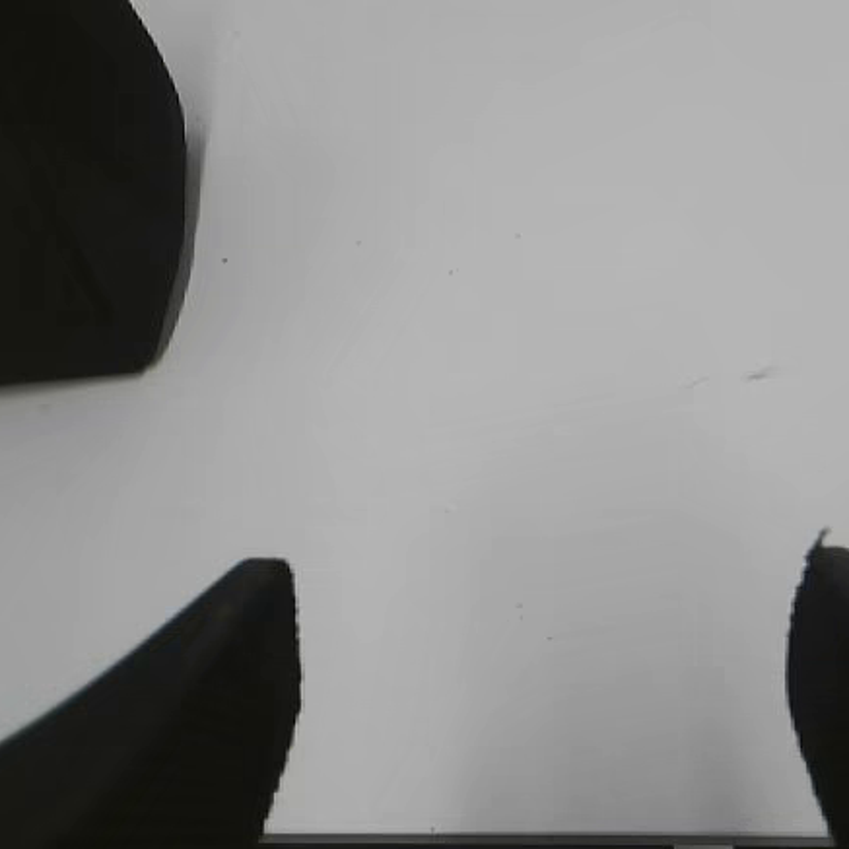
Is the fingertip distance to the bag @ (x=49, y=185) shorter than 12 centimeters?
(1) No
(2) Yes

1

